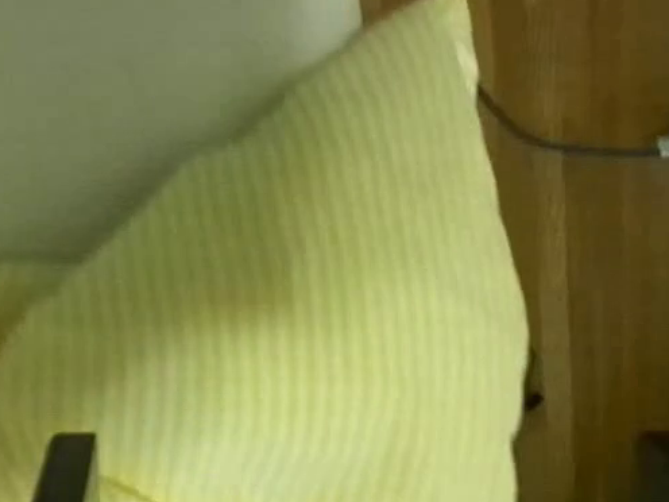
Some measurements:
Looking through the camera, the spot at (534, 441) is about 1.8 metres away.
Measured from the camera, the spot at (656, 158) sits behind the spot at (484, 33) by 0.2 metres.
From the viewpoint of this photo, the spot at (3, 262) is 0.4 metres away.
In camera coordinates, the spot at (603, 184) has a depth of 1.7 metres.
The camera is separated from the spot at (580, 467) by 1.9 metres.
Looking through the camera, the spot at (654, 70) is about 1.7 metres away.
